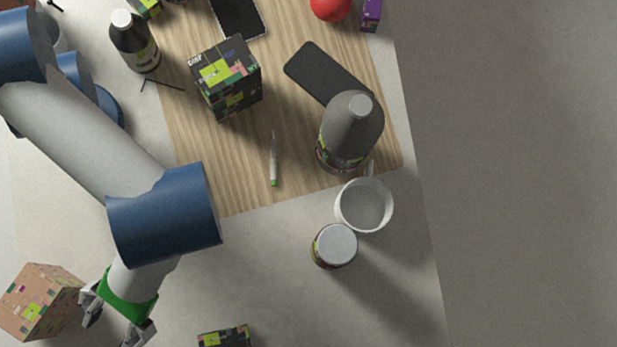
Estimate depth: the box near <372, 4>. Measure in centimeters. Round it. Write numbers in words.
One hundred twenty centimetres.
How far away does point <222, 143> sit from the point where this was shot, in centimeters? Round it. Write numbers in words.
One hundred twenty-two centimetres.
Depth reading at the phone near <231, 1>, in centimeters? Round it. Write numbers in words.
One hundred twenty-five centimetres.
What's the z-distance of the bottle near <134, 41> from the camera, in centimeters? Round it. Write numbers in words.
One hundred ten centimetres.
Point <77, 76> and point <286, 188>: which of them is farther from the lens?
Point <286, 188>.
